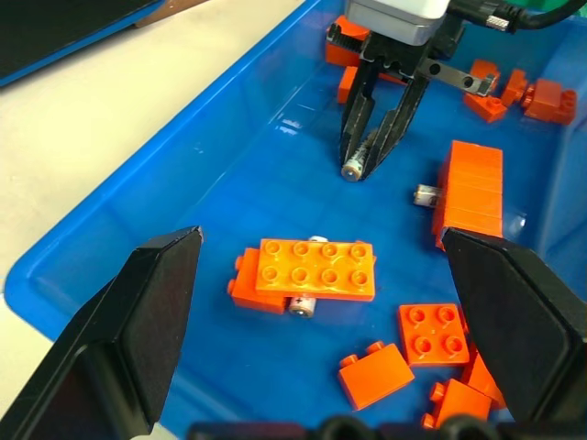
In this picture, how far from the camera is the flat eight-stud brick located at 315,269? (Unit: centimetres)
The flat eight-stud brick located at 315,269 is at a depth of 18.5 centimetres.
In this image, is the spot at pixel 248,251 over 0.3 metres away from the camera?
No.
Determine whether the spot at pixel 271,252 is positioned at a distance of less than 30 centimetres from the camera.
Yes.
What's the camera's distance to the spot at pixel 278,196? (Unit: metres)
From the lens, the spot at pixel 278,196 is about 0.239 metres away.
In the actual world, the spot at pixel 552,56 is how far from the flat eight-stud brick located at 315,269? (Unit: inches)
Measured point to point, the spot at pixel 552,56 and the flat eight-stud brick located at 315,269 are 10.0 inches apart.
